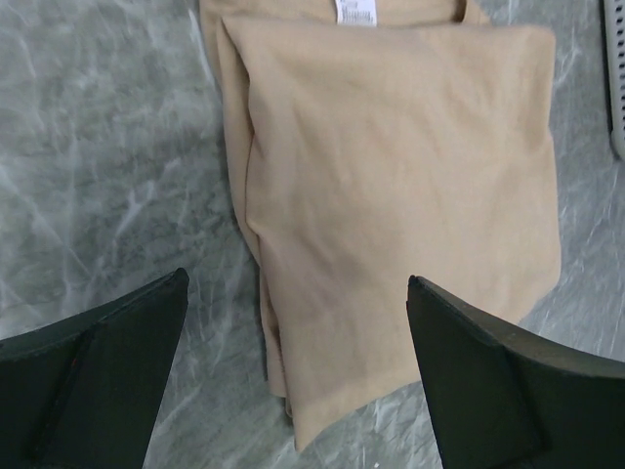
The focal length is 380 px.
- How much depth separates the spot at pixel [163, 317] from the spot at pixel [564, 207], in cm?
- 26.1 cm
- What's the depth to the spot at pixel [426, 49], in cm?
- 21.2 cm
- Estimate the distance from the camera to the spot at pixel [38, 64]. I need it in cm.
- 13.9 cm
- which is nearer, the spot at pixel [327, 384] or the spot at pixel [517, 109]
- the spot at pixel [327, 384]
